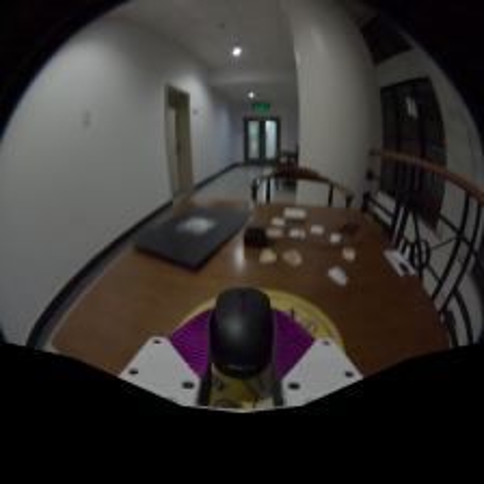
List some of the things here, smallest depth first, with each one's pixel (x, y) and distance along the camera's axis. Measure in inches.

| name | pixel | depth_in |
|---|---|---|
| small white object | [323, 370] | 2.7 |
| small white object | [158, 368] | 2.7 |
| yellow round mat | [225, 392] | 6.0 |
| small white object | [338, 275] | 12.8 |
| small white object | [394, 258] | 14.2 |
| small beige object | [292, 258] | 15.1 |
| small beige object | [266, 258] | 15.1 |
| small black box | [253, 236] | 16.1 |
| black laptop | [189, 238] | 17.2 |
| small white object | [335, 238] | 17.8 |
| small beige object | [273, 232] | 19.2 |
| small white object | [290, 212] | 22.3 |
| wooden chair | [281, 173] | 50.9 |

